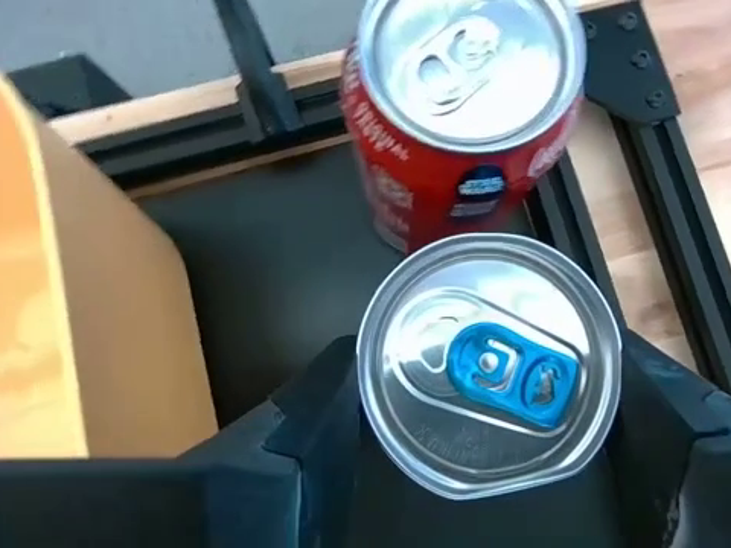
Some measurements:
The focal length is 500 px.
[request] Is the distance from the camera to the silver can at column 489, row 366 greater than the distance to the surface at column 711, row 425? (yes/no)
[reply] Yes.
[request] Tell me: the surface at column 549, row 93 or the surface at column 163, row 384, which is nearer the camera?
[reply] The surface at column 549, row 93.
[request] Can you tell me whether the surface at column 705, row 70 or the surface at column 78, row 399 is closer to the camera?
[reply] The surface at column 78, row 399.
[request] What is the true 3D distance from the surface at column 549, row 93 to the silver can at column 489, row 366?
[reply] About 6.8 centimeters.
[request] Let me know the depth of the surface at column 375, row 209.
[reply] About 18.5 centimeters.
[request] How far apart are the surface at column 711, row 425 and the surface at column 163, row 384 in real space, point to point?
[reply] About 15.1 centimeters.
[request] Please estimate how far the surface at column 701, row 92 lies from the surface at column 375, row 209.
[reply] About 18.6 centimeters.
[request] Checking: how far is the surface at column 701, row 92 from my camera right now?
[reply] About 23.3 centimeters.
